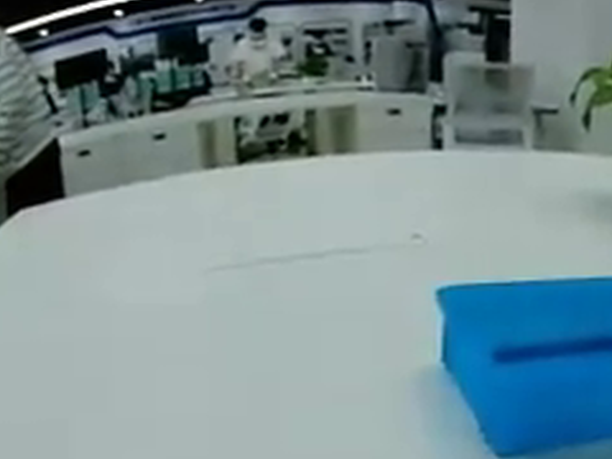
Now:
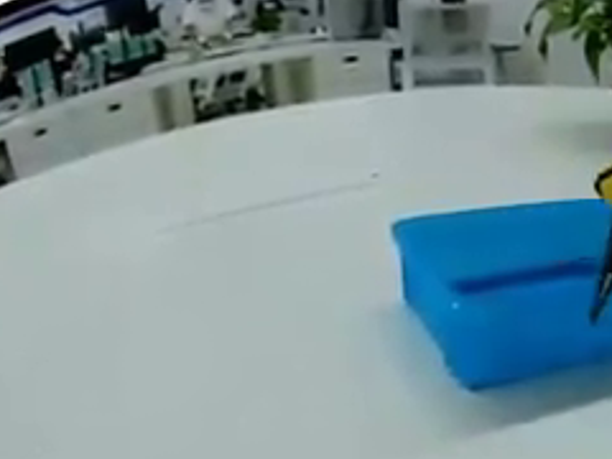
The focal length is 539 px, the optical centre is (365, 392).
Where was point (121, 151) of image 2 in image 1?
[163, 183]
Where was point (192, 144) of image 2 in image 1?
[235, 185]
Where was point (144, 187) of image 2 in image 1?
[187, 223]
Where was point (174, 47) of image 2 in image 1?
[221, 82]
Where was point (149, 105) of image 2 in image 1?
[193, 138]
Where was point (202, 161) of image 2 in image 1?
[245, 204]
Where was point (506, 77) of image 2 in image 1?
[544, 141]
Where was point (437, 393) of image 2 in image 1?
[467, 457]
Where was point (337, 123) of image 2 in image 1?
[379, 179]
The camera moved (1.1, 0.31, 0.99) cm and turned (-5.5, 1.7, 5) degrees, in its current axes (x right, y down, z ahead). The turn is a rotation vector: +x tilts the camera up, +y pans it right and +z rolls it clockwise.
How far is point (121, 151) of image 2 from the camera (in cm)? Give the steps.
Same point in image 1: (163, 183)
Lens distortion: too large to triangulate
Depth by eye ≈ 84.1 cm
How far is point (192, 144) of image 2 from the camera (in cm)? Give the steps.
Same point in image 1: (235, 185)
Lens distortion: too large to triangulate
Depth by eye ≈ 78.4 cm
